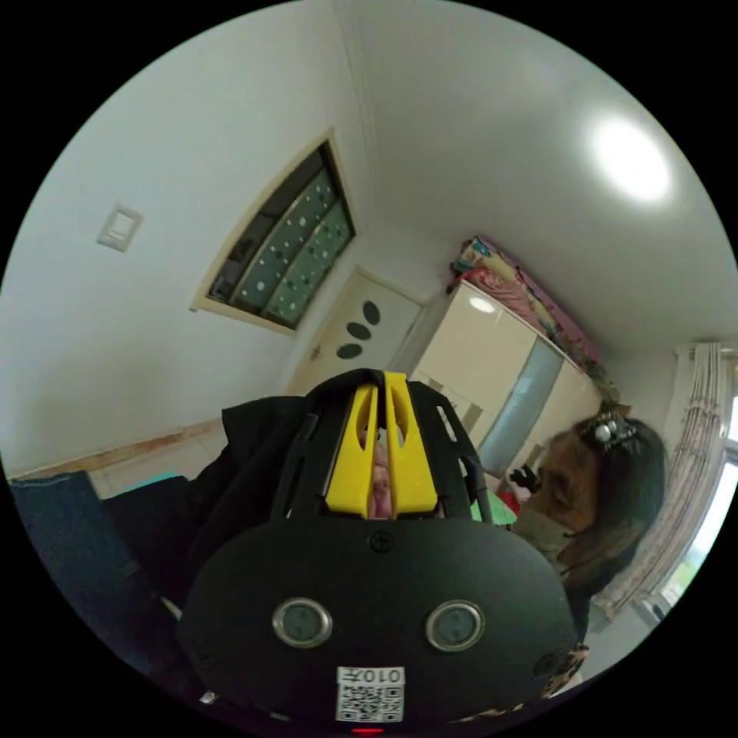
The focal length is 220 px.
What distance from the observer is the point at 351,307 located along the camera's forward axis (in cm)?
284.2

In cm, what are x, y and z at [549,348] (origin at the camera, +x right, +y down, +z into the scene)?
(216.9, -35.6, 209.5)

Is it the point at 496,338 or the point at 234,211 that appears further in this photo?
the point at 496,338

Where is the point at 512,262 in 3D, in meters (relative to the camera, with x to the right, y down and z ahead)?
(1.678, -1.373, 2.035)

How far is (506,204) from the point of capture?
141.7 cm

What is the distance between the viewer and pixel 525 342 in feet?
6.890

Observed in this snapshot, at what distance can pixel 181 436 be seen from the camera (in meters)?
1.423

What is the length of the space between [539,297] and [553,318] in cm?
33.6

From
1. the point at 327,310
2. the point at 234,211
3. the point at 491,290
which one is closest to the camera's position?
the point at 234,211

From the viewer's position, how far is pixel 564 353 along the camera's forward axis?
2.112 meters

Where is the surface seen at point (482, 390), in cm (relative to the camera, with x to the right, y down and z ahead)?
(120.6, 14.3, 217.2)

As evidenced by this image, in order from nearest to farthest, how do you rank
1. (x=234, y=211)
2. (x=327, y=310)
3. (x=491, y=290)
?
(x=234, y=211), (x=491, y=290), (x=327, y=310)

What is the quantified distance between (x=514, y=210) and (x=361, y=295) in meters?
2.118

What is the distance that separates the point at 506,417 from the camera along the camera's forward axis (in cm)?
219.5

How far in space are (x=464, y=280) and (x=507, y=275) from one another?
22.68 inches

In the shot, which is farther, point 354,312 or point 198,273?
point 354,312

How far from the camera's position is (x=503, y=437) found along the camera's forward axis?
87.40 inches

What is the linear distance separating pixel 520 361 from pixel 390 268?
2.015 metres

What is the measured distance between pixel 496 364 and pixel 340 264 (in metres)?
2.279

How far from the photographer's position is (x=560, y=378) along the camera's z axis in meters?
2.123

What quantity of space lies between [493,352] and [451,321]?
589mm

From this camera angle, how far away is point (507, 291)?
2.019 meters

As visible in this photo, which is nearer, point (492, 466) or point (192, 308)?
point (192, 308)
